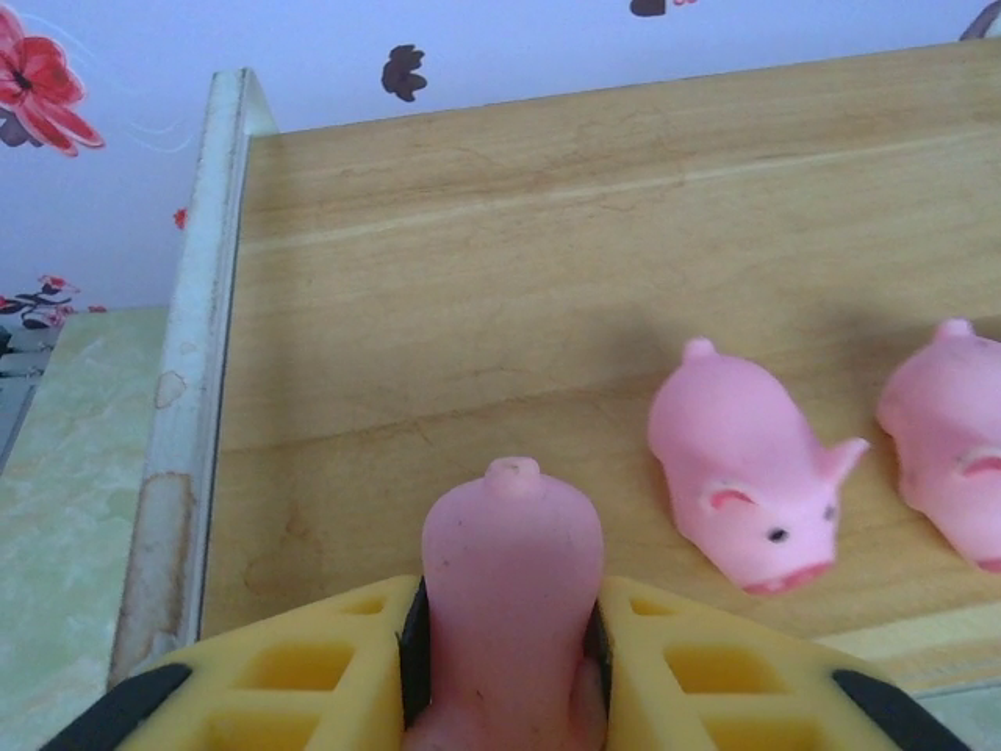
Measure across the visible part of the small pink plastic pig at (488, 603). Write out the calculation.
Actual size ≈ 2.1 cm
Opposite edges: (429, 603), (595, 603)
Size in pixels = 595 − 429 = 166 px
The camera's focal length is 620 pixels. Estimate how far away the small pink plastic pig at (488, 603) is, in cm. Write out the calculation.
Distance = focal length × actual size ÷ size in pixels = 620 × 2.1 ÷ 166 = 7.8 cm
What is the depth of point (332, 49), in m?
0.420
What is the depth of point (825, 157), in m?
0.197
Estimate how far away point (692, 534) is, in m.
0.123
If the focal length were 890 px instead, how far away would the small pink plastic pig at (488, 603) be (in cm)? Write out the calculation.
Distance = focal length × actual size ÷ size in pixels = 890 × 2.1 ÷ 166 = 11.3 cm
